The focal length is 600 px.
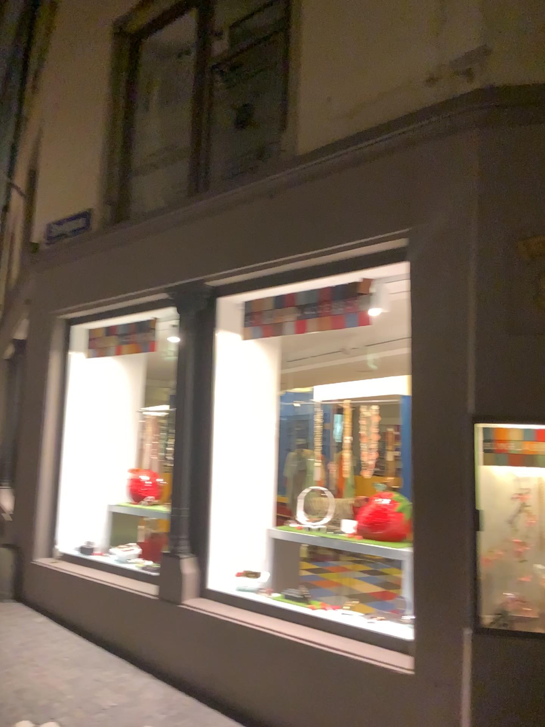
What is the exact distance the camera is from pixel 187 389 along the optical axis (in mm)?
4500

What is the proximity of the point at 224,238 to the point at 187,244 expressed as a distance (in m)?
0.39

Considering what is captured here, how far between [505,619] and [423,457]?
0.81 metres

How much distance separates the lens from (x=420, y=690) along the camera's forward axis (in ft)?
9.68

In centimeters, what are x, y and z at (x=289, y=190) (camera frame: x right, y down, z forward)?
(12, -107, 391)

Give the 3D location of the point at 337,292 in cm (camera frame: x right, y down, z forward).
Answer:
(43, -41, 393)

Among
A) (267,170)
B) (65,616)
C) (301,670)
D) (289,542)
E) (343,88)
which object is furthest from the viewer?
(65,616)

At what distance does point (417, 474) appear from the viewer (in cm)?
309

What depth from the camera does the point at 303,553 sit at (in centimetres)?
430

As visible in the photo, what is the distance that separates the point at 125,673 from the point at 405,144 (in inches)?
151

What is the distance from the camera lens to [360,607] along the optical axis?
356 cm

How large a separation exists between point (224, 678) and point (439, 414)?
85.5 inches

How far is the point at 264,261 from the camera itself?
4.01 m

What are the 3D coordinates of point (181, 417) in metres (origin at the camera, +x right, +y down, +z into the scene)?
(-0.67, 0.46, 4.50)

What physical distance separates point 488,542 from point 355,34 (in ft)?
9.95

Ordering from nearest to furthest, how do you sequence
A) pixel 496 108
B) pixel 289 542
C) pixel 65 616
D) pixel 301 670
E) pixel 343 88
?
pixel 496 108 → pixel 301 670 → pixel 343 88 → pixel 289 542 → pixel 65 616

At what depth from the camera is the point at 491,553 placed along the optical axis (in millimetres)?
2848

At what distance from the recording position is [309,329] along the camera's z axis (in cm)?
392

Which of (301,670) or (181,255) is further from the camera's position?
(181,255)

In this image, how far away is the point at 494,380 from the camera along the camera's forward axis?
287 centimetres

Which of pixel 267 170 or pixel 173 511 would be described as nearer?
pixel 267 170

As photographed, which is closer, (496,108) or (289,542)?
(496,108)

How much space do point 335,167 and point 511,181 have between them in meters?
1.08
